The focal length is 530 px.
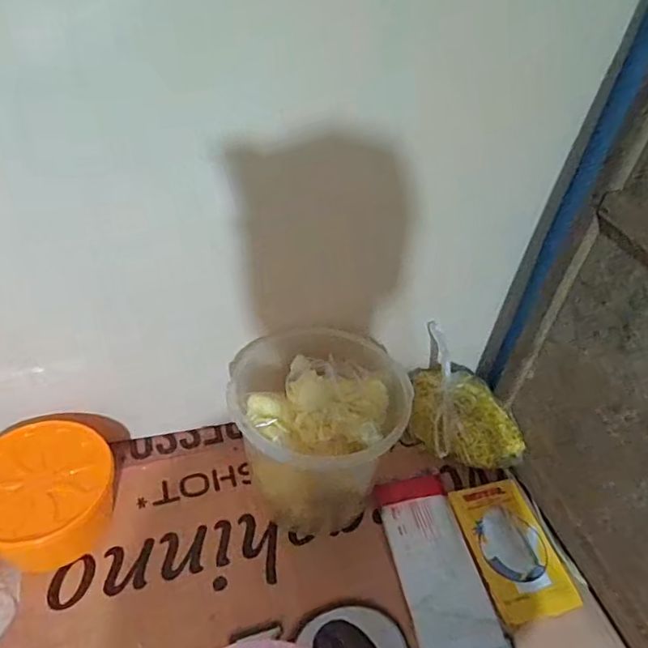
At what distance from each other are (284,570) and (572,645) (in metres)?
0.407

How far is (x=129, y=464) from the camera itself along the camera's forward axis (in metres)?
0.885

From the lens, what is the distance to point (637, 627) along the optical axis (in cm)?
71.4

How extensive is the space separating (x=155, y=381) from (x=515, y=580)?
2.058 ft

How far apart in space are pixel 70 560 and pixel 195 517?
18.2 cm

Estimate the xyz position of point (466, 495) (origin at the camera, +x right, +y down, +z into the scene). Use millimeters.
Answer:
(230, 278, 866)

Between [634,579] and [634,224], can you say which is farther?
[634,579]

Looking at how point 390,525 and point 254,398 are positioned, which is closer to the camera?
point 254,398

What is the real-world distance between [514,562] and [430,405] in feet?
0.873

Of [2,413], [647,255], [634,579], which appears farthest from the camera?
[2,413]

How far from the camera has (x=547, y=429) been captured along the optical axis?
2.802 feet

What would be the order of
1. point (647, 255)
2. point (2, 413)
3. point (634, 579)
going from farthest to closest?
point (2, 413) → point (634, 579) → point (647, 255)

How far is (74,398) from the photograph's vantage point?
0.847 meters

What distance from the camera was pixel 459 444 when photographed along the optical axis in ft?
2.895

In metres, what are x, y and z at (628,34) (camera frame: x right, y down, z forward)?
(0.384, -0.366, 0.675)

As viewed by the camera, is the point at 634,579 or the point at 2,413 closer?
the point at 634,579

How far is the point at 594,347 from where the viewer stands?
737 millimetres

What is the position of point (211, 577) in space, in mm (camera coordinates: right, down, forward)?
(-162, 362, 764)

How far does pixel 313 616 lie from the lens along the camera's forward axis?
747 millimetres

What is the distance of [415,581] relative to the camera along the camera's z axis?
0.778 m

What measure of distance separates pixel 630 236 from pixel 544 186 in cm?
20.6

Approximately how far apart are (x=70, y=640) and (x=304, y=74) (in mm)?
808

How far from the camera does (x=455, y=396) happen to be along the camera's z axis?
896 millimetres
